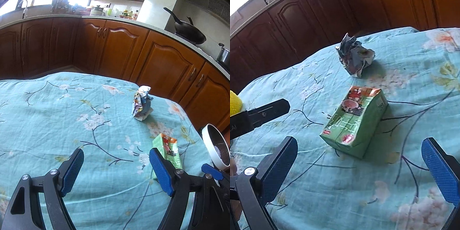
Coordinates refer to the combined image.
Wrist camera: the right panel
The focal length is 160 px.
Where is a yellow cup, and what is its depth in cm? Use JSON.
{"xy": [230, 105], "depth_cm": 39.5}
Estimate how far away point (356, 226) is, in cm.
11.3
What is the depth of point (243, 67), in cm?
116.2
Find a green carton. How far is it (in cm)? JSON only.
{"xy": [355, 119], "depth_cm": 17.4}
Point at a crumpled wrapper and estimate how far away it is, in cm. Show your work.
Location: (355, 55)
Opposite edges: (339, 45), (367, 66)
Span in the image = sqrt((367 - 339)^2 + (66 - 45)^2) = 35 px
Actual span: about 6.1 cm
Distance = focal length * actual span / span in the image = 160 * 6.1 / 35 = 27.9 cm
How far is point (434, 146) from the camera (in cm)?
9.3
